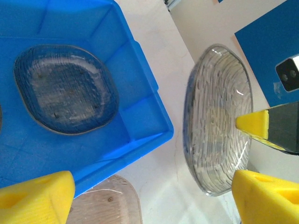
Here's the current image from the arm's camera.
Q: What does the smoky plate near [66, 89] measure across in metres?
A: 0.142 metres
